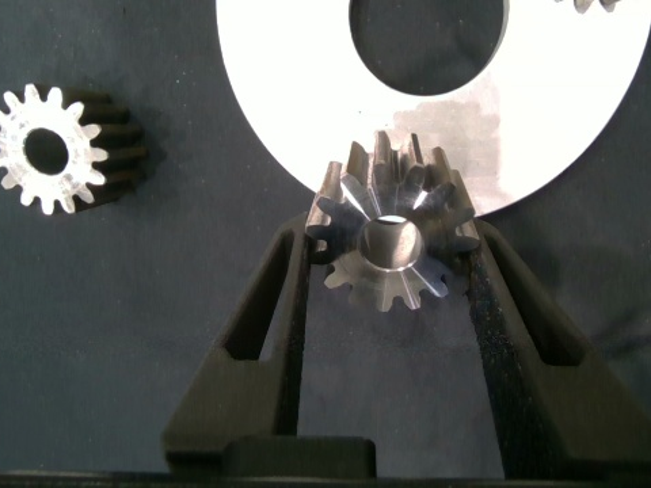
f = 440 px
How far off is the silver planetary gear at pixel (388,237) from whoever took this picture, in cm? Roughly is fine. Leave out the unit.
11
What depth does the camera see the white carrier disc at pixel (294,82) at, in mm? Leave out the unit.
150
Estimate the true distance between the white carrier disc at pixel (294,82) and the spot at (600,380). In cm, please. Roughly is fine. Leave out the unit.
12
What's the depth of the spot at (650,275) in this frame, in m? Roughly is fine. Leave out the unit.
0.16
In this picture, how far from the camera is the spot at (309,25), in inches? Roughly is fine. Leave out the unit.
6
